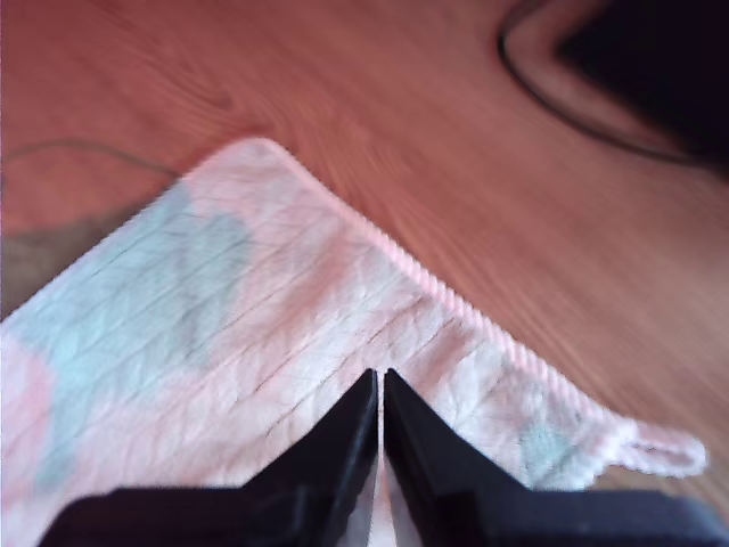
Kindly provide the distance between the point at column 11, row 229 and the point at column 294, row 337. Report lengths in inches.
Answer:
about 8.4 inches
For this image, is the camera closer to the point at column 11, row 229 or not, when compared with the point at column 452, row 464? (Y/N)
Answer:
N
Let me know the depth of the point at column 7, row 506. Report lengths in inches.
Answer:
about 10.5 inches
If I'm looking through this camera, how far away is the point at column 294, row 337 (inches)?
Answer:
about 11.0 inches
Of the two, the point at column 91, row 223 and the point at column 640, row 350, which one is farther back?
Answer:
the point at column 91, row 223
